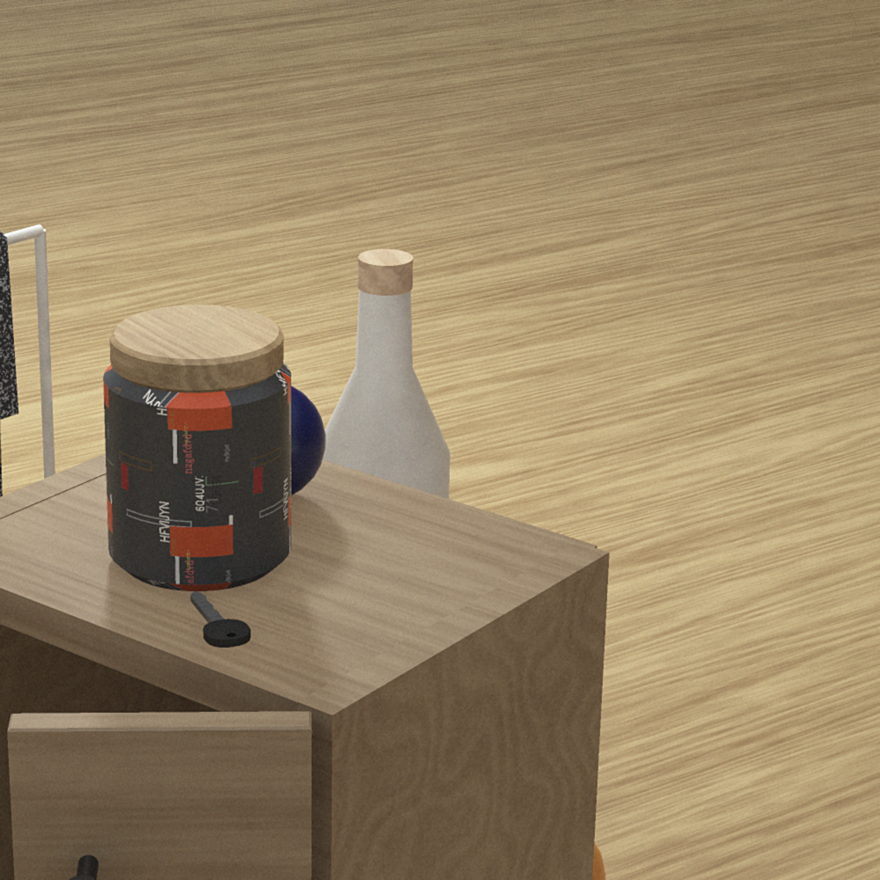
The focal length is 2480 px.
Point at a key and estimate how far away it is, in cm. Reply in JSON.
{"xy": [219, 626], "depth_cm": 102.6}
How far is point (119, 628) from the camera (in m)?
1.03
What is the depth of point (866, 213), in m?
2.51
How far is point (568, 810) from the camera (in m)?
1.14
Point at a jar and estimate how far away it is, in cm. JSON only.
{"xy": [198, 447], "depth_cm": 103.3}
